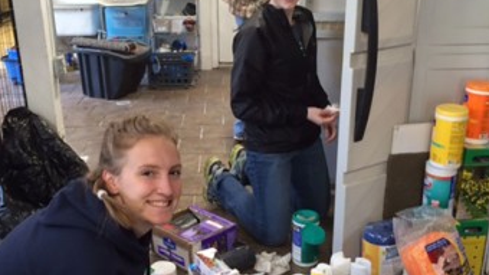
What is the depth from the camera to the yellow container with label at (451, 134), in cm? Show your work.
Edge pixels: (452, 102), (444, 164)
True span parallel to the image plane ≈ 21.8 cm
Span in the image = √((452 − 444)² + (164 − 102)²) = 63 px
Focal length ≈ 580 px
Distance from the camera = focal length × true span / span in the image = 580 × 21.8 / 63 = 200.7 cm
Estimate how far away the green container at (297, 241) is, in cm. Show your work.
Edge pixels: (307, 209), (300, 266)
True span parallel to the image plane ≈ 23.1 cm
Span in the image = √((307 − 300)² + (266 − 209)²) = 57 px
Distance from the camera = focal length × true span / span in the image = 580 × 23.1 / 57 = 235.1 cm
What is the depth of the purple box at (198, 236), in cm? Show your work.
Edge pixels: (156, 254), (229, 219)
True span parallel to the image plane ≈ 33.6 cm
Span in the image = √((229 − 156)² + (254 − 219)²) = 81 px
Distance from the camera = focal length × true span / span in the image = 580 × 33.6 / 81 = 240.6 cm
